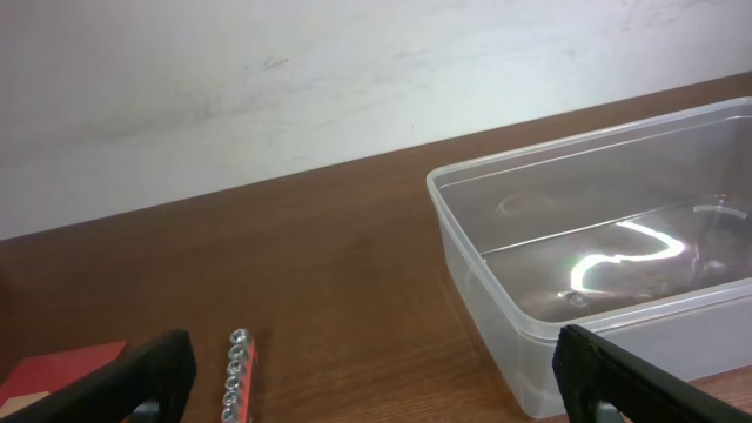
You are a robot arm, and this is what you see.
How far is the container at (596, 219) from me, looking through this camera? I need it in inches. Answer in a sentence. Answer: The container is at a depth of 14.7 inches.
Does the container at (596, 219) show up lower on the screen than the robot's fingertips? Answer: No.
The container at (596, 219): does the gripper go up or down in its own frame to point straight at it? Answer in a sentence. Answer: For pointing at the container at (596, 219), the required vertical shift in the end effector's frame is down.
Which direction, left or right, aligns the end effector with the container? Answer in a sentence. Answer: To line up with the container, the gripper must shift right.
